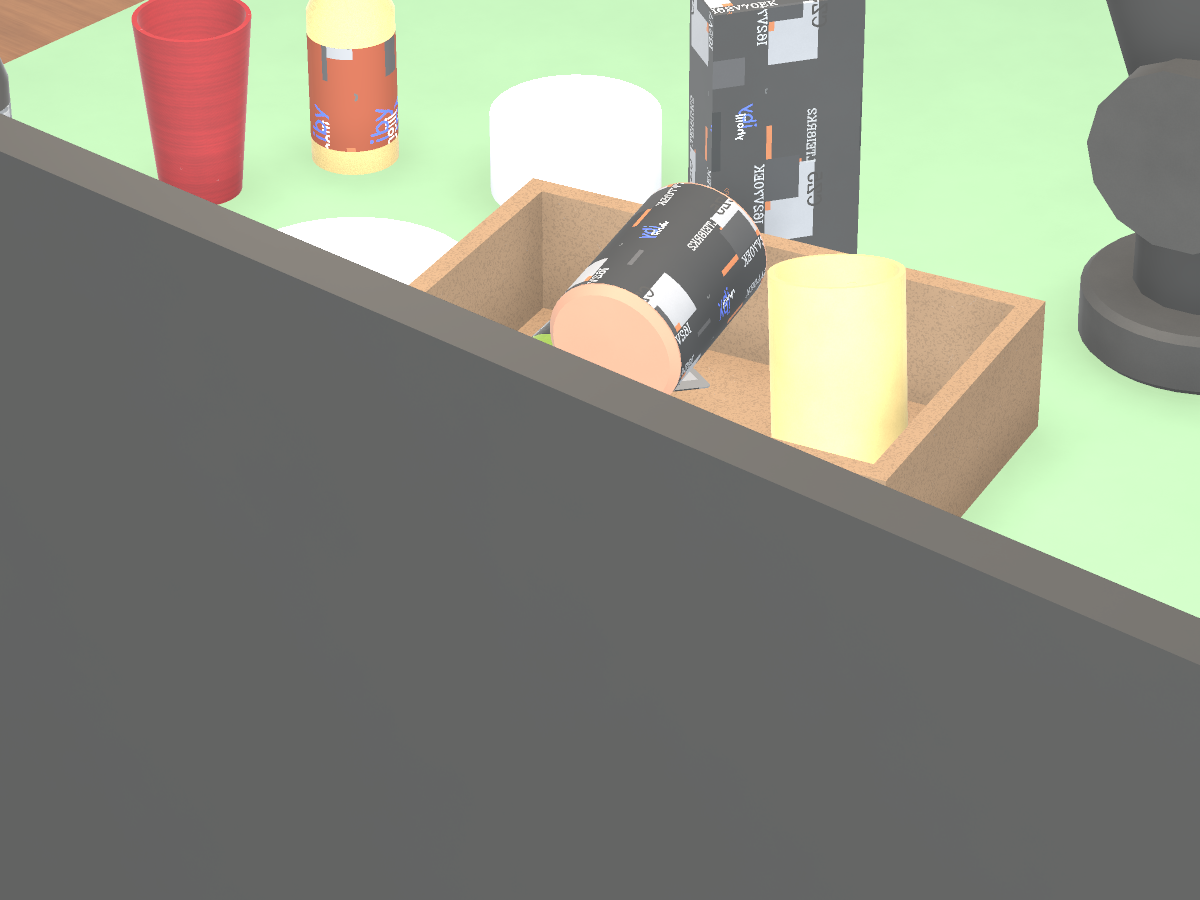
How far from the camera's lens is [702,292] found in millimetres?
2106

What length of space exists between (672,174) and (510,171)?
108 mm

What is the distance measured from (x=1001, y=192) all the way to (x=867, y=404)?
14.88 inches

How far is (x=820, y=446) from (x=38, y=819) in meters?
0.603

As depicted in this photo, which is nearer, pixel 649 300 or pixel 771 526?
pixel 771 526

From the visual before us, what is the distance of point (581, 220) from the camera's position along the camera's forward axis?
2.248m

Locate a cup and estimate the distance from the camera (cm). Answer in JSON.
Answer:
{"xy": [196, 91], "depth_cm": 235.2}

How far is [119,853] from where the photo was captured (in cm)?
155.9

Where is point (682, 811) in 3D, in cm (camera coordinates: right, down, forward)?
(2.6, 11.6, 133.4)

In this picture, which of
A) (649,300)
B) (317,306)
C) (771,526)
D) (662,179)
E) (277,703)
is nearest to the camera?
(771,526)

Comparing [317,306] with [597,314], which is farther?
[597,314]

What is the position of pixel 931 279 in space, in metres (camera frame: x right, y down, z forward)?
(0.172, -0.089, 2.166)

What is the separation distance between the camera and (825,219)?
225.3cm

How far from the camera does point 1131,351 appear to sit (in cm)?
221.3

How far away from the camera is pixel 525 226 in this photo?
2.244m

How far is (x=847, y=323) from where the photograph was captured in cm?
205.5

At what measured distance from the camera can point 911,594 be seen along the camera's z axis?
122.5 centimetres

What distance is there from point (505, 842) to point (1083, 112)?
3.914 ft
